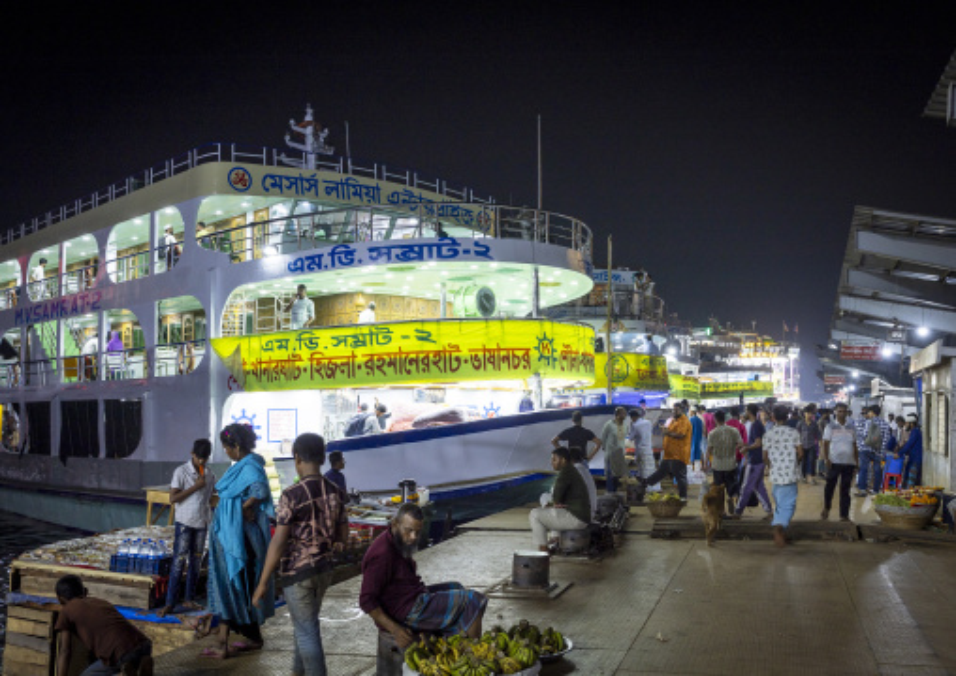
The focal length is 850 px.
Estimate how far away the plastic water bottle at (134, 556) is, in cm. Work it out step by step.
Edges: (135, 539), (132, 572)
Real size ≈ 33.1 cm
Size in the image = √((135 - 132)² + (572 - 539)²) = 33 px
Depth = focal length · real size / size in the image = 850 · 33.1 / 33 = 852.6 cm
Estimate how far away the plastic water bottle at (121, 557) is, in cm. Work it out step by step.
Edges: (125, 539), (124, 572)
Real size ≈ 34.2 cm
Size in the image = √((125 - 124)² + (572 - 539)²) = 33 px
Depth = focal length · real size / size in the image = 850 · 34.2 / 33 = 880.9 cm
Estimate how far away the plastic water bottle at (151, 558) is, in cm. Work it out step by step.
Edges: (153, 541), (151, 574)
Real size ≈ 33.7 cm
Size in the image = √((153 - 151)² + (574 - 541)²) = 33 px
Depth = focal length · real size / size in the image = 850 · 33.7 / 33 = 868.0 cm
